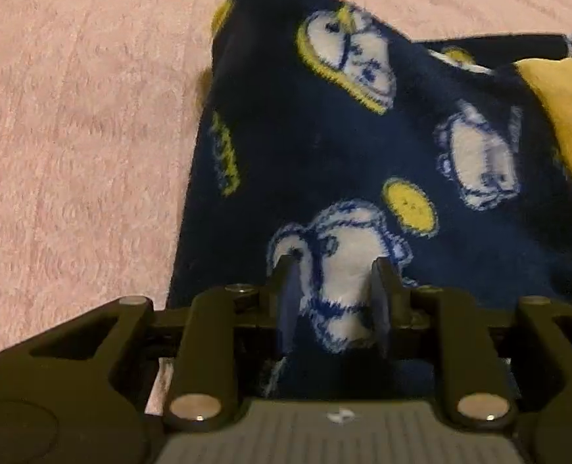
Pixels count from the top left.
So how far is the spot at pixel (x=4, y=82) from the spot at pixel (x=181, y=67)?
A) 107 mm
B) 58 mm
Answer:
A
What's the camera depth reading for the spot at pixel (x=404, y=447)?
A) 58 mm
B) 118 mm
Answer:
A
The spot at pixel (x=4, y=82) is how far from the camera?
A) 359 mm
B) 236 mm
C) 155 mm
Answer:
B
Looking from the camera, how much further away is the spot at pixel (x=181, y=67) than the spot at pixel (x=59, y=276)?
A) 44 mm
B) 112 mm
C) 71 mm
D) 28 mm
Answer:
C
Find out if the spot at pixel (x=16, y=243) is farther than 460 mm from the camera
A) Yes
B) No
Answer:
B
